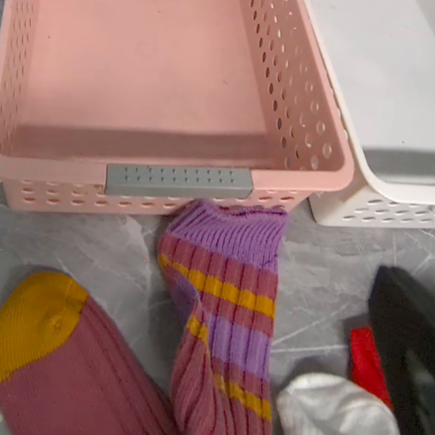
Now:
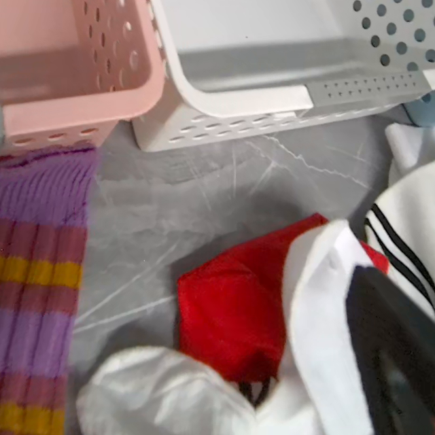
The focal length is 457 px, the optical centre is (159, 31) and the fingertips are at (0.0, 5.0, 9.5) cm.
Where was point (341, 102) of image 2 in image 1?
out of view
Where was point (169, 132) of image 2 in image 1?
[345, 211]
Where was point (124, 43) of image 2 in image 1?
[317, 136]
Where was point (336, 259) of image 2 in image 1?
out of view
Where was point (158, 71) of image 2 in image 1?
[349, 159]
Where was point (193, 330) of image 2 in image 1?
[364, 374]
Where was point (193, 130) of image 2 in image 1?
[365, 212]
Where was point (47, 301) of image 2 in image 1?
[252, 322]
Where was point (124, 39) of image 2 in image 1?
[316, 132]
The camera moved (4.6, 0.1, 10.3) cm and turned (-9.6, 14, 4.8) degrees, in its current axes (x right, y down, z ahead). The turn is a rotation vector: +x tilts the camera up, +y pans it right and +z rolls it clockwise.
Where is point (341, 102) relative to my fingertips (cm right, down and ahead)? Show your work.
Match in image 1: out of view, so can't triangulate
Depth: about 21.5 cm
Right of the camera = (x - centre x) * depth / focal length = (341 - 159) * 21.5 / 457 = 8.6 cm
Down from the camera = (y - centre y) * depth / focal length = (102 - 31) * 21.5 / 457 = 3.3 cm
Offset = (right, down, depth) - fingertips = (8.6, 3.3, 21.5) - (0.0, 5.0, 9.5) = (8.6, -1.7, 12.0) cm
Between the fingers? no
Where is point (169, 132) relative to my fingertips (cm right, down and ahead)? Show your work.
Match in image 1: (345, 211)
Lens distortion: small
Corrected for the turn = (345, 211) rotated by (9.6, -14, -4.8) degrees = (229, 109)
Parallax in x = 229 - 169 = 60 px
Pixels from centre = 229 - 159 = 70 px
Depth = (focal length * move right - pixels from centre * move ahead) / parallax = (457 * 4.6 - 70 * 10.3) / 60 = (2102.2 - 721) / 60 = 1381.2 / 60 = 23.0 cm
Right of the camera: about 0.5 cm
Down from the camera: about 4.8 cm
Offset = (right, down, depth) - fingertips = (0.5, 4.8, 23.0) - (0.0, 5.0, 9.5) = (0.5, -0.2, 13.5) cm
Between the fingers? no
